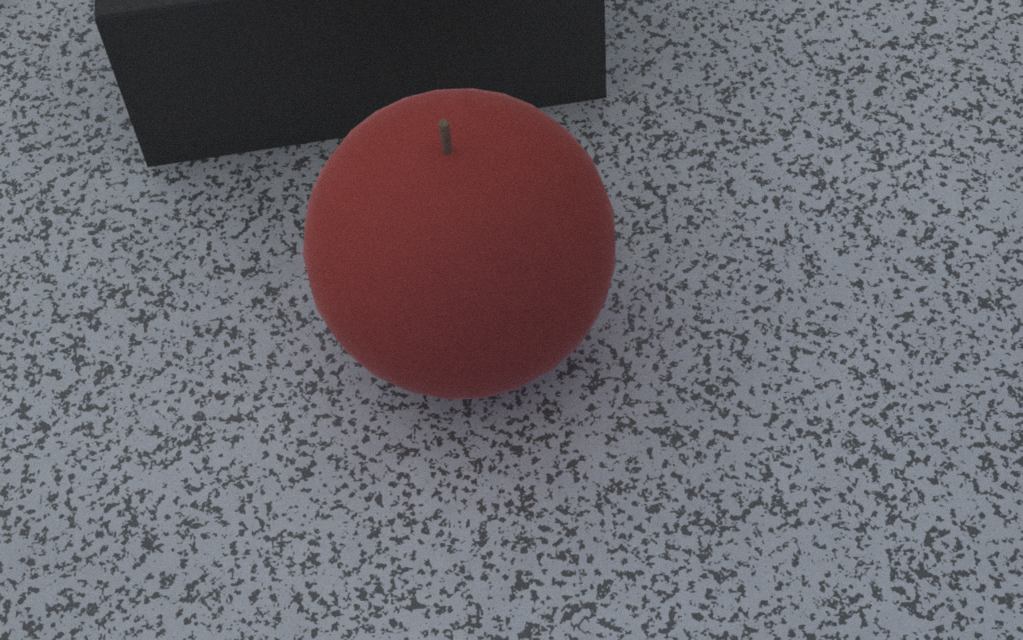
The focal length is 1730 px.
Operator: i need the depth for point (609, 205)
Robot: 44 cm.
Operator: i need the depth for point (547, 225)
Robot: 41 cm.
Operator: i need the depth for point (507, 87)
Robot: 51 cm.
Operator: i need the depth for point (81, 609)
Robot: 43 cm.
